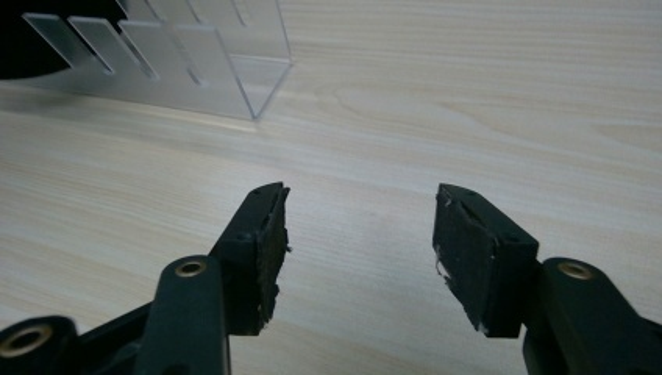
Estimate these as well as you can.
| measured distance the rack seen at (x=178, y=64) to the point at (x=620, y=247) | 24.9 cm |
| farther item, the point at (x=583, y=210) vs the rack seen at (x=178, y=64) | the rack seen at (x=178, y=64) |
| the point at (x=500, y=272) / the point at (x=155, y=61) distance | 21.8 cm |
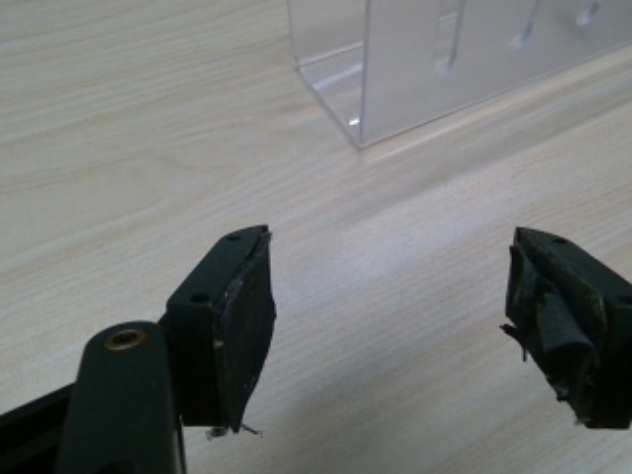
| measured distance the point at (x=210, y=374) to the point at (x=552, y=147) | 17.7 cm |
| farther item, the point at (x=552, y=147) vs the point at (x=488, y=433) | the point at (x=552, y=147) |
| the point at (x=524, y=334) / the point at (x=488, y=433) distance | 4.8 cm |
